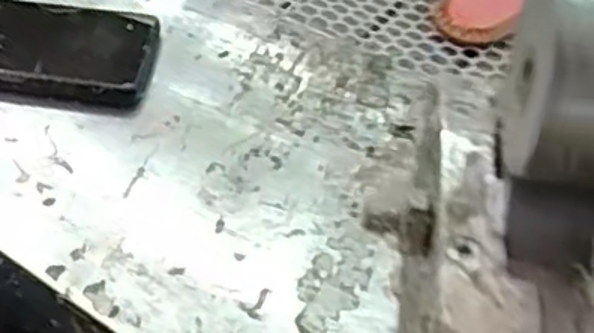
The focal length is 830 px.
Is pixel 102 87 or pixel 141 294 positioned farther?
pixel 102 87

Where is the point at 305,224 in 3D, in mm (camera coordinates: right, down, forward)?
(4, 29, 436)

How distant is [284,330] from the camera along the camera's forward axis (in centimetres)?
38.9

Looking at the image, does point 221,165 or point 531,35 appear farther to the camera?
point 221,165

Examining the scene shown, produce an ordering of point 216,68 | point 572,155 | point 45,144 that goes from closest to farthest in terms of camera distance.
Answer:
point 572,155 < point 45,144 < point 216,68

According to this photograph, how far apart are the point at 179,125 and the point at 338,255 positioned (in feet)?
0.399

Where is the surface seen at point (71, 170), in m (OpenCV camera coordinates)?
(-0.122, 0.002, 0.442)

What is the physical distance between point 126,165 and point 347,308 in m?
0.141

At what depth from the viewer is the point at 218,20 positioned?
1.759 feet

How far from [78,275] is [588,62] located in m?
0.290

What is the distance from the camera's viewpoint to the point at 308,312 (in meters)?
0.397

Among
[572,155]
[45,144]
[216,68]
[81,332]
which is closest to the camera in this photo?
[572,155]

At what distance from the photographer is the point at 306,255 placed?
42.2cm

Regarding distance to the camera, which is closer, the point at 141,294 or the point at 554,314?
the point at 554,314

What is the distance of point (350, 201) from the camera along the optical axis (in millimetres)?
453

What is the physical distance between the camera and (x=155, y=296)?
1.285 ft

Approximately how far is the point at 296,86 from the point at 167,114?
8.2 cm

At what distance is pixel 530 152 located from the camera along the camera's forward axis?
170 millimetres

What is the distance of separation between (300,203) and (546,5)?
11.52 inches

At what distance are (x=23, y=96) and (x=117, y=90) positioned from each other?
0.187 ft

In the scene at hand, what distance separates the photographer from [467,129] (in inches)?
7.93

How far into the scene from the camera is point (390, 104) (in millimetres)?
502

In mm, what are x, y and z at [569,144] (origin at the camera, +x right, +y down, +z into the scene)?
(50, -4, 165)
